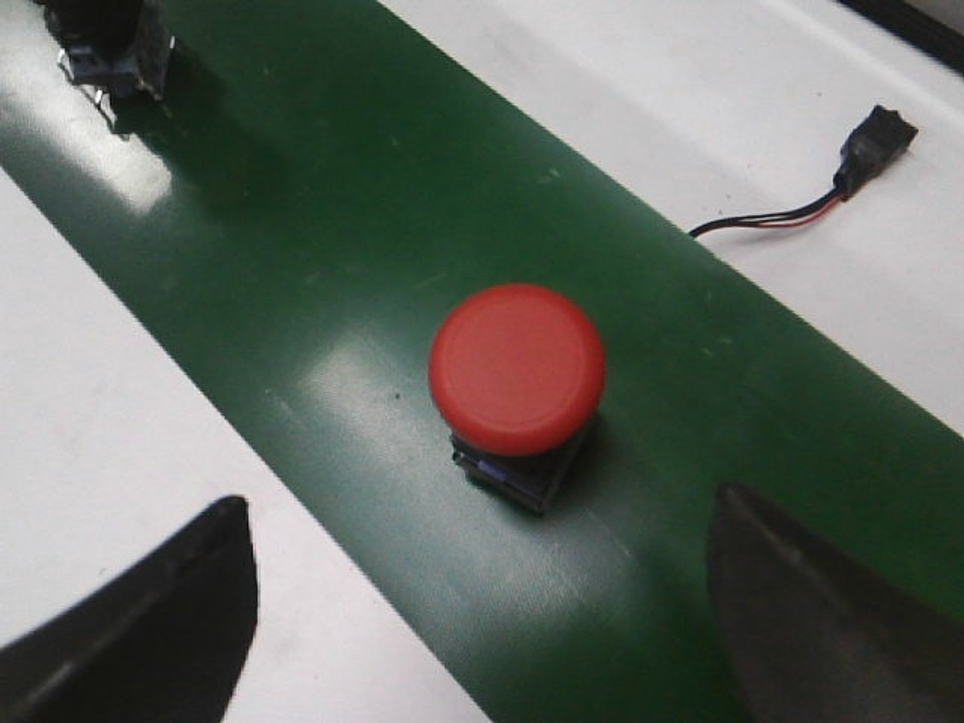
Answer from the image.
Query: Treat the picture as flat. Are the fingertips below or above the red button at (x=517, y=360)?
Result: Below.
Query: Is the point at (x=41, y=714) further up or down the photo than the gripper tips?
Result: Down.
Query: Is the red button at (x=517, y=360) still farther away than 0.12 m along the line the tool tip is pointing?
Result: Nope.
